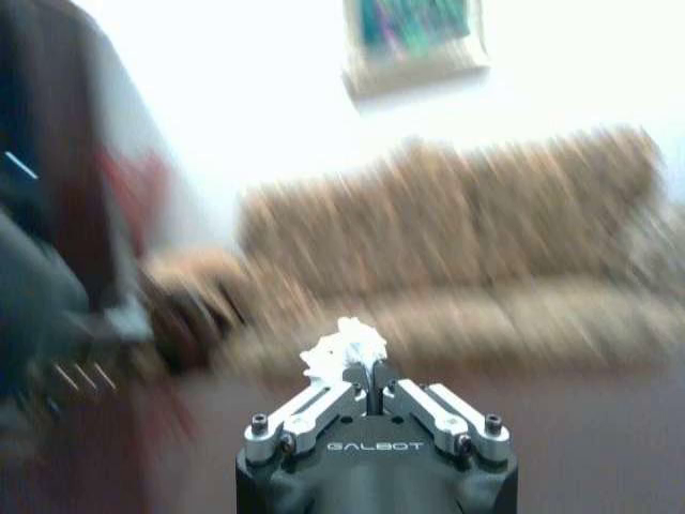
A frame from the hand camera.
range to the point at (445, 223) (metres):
1.65
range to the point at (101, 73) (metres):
2.39
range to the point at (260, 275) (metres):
1.54
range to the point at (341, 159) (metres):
2.06
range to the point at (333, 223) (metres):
1.79
